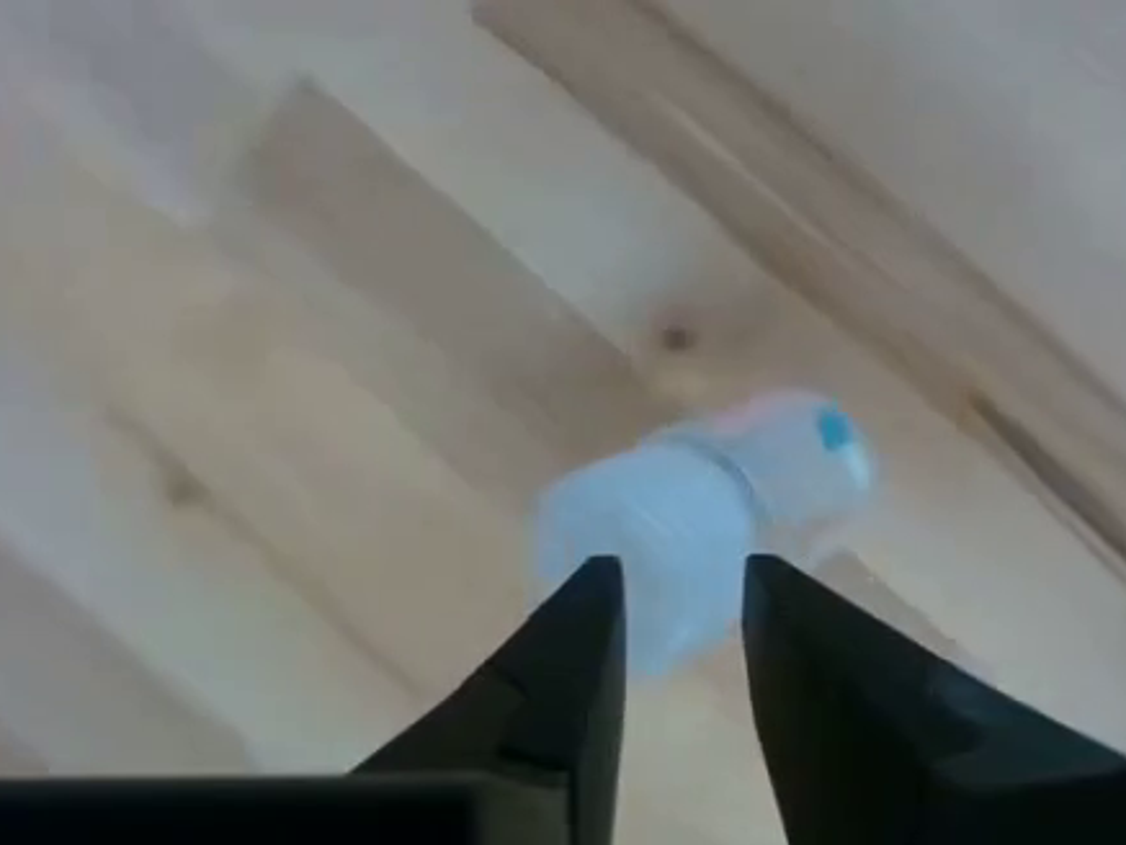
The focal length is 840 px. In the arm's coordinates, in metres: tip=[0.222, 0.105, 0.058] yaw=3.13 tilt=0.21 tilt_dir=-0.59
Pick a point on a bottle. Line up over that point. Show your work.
Bottle: at (743, 480)
Going straight down, the gripper lands at: (723, 499)
Gap right in the picture: about 0.004 m
Gap up in the picture: about 0.002 m
Picture right, in the arm's axes = (cos(yaw), sin(yaw)) = (cos(3.13), sin(3.13)) = (-1.000, 0.012)
Picture up, in the arm's axes = (-sin(yaw), cos(yaw)) = (-0.012, -1.000)
Move = gap right * picture right + gap up * picture up = 0.004 * (-1.000, 0.012) + 0.002 * (-0.012, -1.000) = (-0.004, -0.002) m
Goal = tip + move = (0.222, 0.105) + (-0.004, -0.002) = (0.218, 0.103) m
Length of the move = sqrt((-0.004)^2 + (-0.002)^2) = 0.004 m
Lined up before moving (within 0.02 m)? 0.004 < 0.02, so yes
